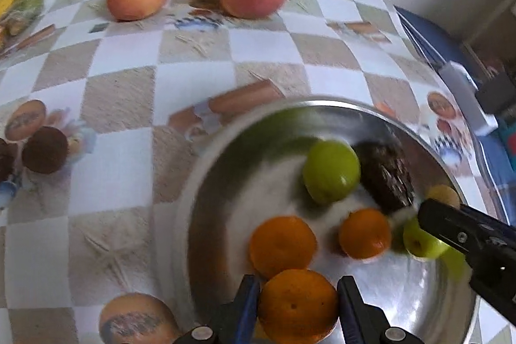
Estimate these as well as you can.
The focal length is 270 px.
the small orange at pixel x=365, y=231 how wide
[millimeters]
36
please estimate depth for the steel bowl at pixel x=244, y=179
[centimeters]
17.8
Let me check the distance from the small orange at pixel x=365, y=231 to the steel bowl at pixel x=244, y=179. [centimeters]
8.5
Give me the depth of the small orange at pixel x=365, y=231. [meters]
0.169
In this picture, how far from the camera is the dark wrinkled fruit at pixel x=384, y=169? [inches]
7.7
